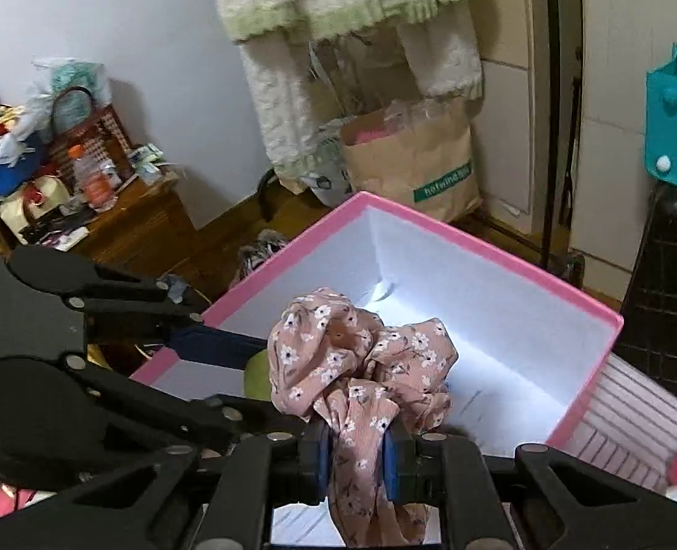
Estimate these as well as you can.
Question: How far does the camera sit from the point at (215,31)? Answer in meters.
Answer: 1.21 meters

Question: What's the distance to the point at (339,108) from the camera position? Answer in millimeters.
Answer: 1345 millimeters

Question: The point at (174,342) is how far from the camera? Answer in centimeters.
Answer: 22 centimeters

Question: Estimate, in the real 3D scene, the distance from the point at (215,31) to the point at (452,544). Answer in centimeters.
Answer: 144 centimeters

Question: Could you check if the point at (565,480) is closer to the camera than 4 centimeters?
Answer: no

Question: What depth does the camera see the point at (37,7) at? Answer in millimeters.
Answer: 847 millimeters

